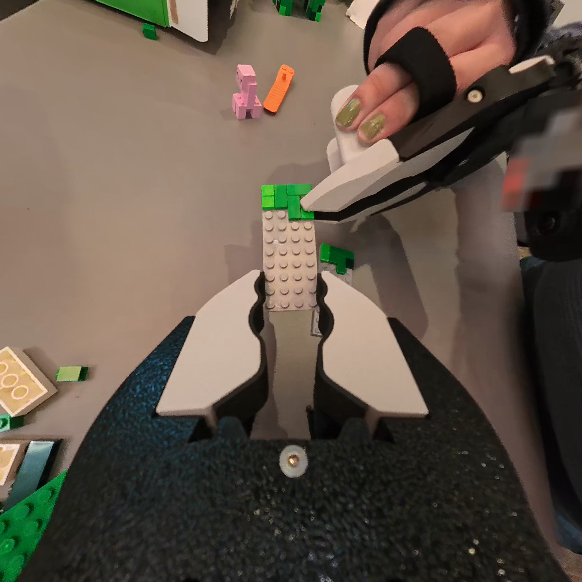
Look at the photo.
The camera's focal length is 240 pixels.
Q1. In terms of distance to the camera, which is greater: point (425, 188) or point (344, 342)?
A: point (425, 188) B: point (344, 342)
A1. A

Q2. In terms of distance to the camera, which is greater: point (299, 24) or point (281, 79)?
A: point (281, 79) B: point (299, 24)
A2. B

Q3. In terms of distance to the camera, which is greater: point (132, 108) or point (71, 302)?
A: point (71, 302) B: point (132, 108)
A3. B

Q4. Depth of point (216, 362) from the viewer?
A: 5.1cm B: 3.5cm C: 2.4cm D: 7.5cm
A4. D

